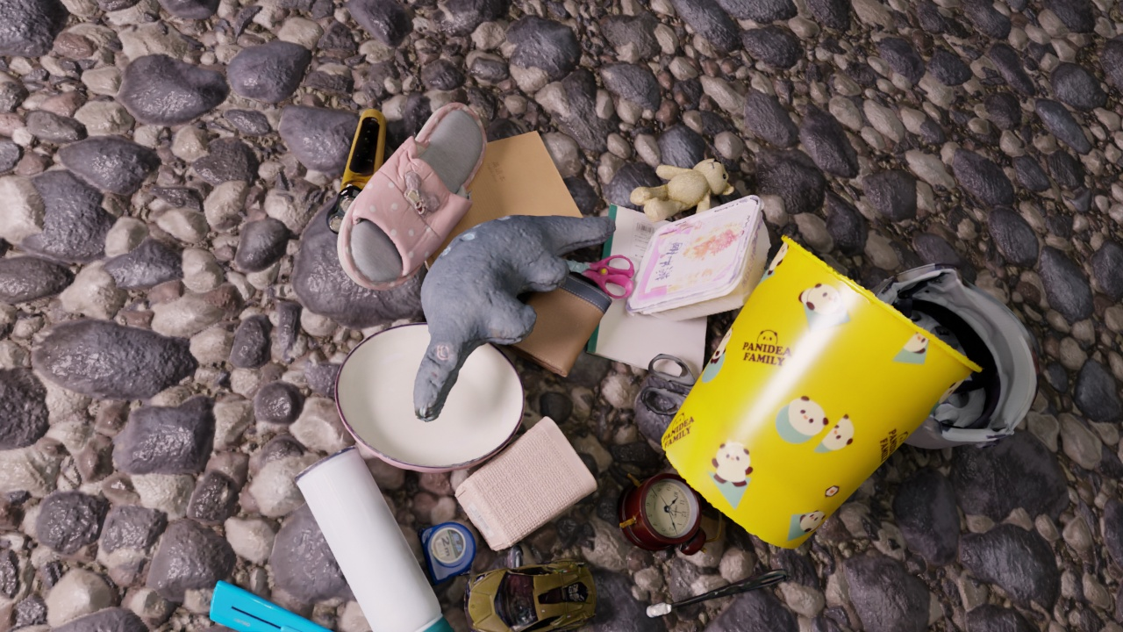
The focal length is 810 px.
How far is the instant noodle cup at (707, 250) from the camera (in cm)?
93.9
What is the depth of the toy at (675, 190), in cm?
103.8
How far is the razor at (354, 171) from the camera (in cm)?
91.5
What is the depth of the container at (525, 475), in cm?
82.6
